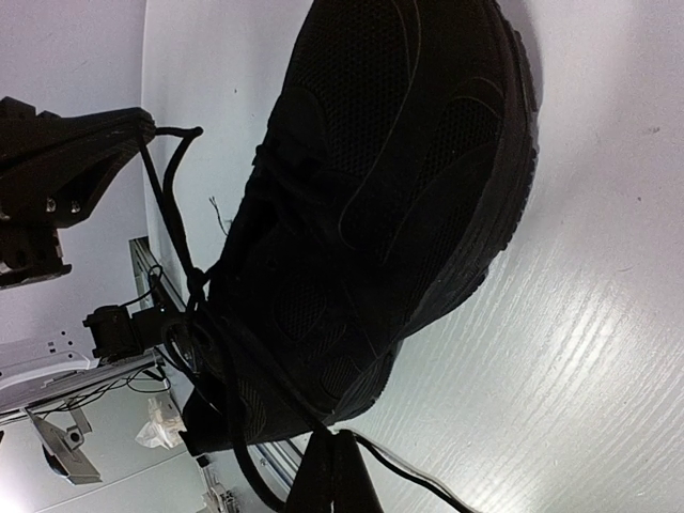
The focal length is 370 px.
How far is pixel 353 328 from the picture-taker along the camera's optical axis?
12.4 centimetres

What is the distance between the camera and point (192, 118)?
0.351 m

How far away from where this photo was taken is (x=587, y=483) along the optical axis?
0.417ft

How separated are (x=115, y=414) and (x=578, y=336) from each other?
66.21 inches

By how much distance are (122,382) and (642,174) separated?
0.939m

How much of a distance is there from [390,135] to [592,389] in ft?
0.433

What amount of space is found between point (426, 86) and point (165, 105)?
1.410 feet

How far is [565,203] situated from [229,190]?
274 mm

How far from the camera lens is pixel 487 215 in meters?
0.114

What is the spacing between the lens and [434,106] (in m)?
0.098

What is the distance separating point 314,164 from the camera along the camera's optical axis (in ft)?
0.369

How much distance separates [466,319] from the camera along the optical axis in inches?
6.59

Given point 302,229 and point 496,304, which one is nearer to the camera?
point 302,229

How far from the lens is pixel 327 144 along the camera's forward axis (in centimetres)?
10.9

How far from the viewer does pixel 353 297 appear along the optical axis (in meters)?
0.120

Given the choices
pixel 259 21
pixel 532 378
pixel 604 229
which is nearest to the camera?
pixel 604 229

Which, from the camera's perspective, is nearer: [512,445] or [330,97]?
[330,97]

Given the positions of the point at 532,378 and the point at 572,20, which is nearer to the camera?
the point at 572,20

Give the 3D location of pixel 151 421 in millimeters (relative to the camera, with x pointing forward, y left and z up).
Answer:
(830, 486, -436)

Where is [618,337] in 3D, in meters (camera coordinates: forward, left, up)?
(0.112, -0.110, -0.031)

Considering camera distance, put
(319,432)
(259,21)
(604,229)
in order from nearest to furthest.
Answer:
(319,432)
(604,229)
(259,21)

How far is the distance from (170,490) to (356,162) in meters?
2.192

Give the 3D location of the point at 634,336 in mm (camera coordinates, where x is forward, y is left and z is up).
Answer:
(106, -115, -30)
